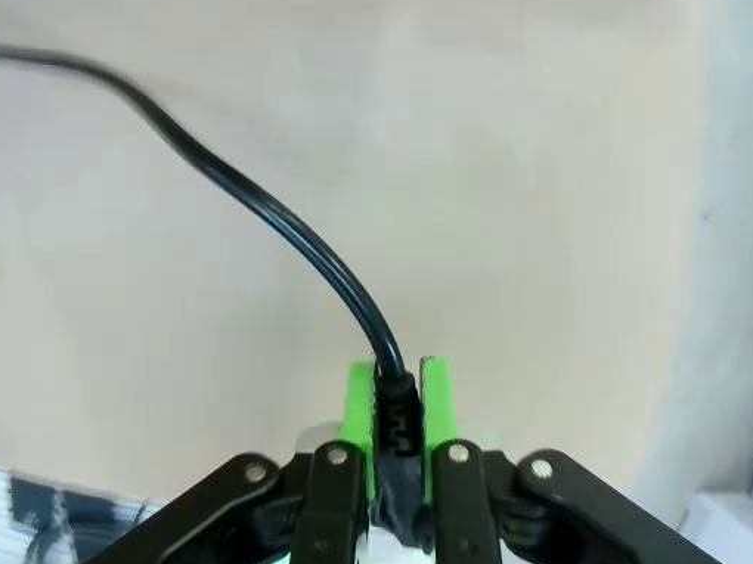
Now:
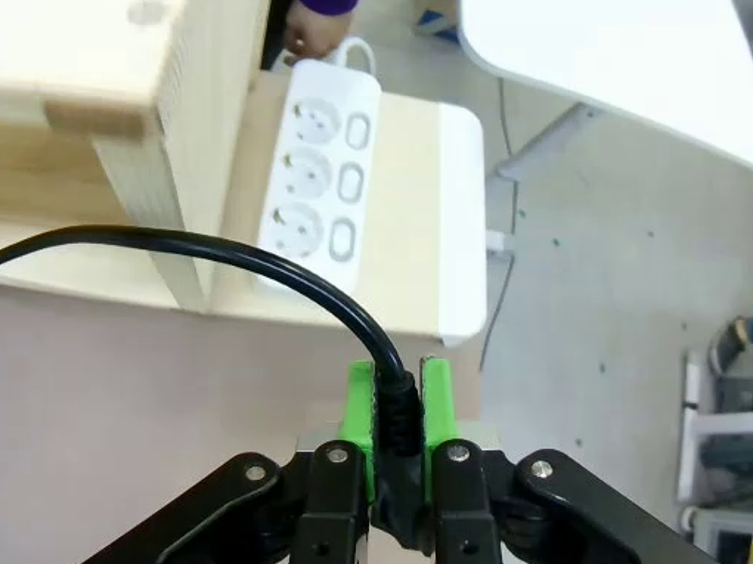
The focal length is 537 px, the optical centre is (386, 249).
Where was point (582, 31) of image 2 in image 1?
out of view
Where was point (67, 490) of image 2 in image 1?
[213, 139]
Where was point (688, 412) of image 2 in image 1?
out of view
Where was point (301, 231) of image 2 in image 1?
out of view
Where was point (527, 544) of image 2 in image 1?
on the gripper
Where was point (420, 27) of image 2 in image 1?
out of view
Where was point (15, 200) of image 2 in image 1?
out of view
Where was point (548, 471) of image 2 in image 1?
on the gripper
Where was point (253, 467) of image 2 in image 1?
on the gripper
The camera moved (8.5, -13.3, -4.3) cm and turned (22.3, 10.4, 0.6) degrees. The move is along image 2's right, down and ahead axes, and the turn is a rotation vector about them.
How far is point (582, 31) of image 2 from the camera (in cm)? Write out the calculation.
Same point in image 1: out of view, so can't triangulate
Estimated depth ~ 65.9 cm
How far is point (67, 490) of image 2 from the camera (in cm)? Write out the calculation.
Same point in image 1: (213, 139)
Lens distortion: too large to triangulate
Estimated depth ~ 33.4 cm
